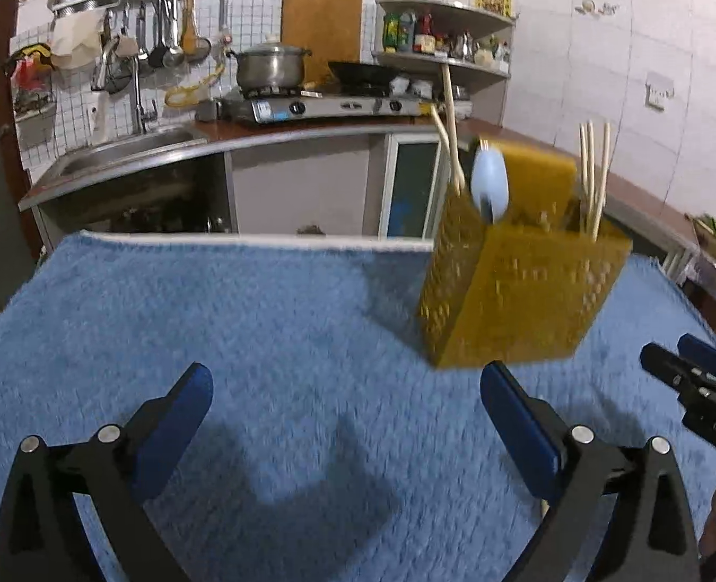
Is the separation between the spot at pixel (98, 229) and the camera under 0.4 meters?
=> no
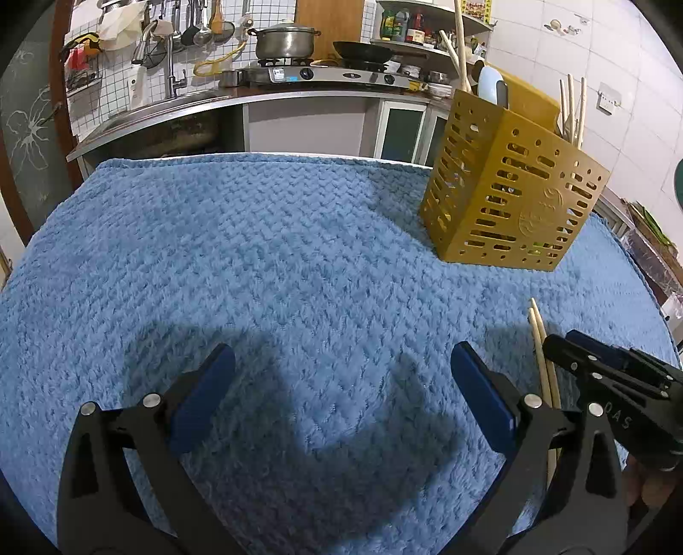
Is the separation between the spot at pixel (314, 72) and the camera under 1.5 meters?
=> yes
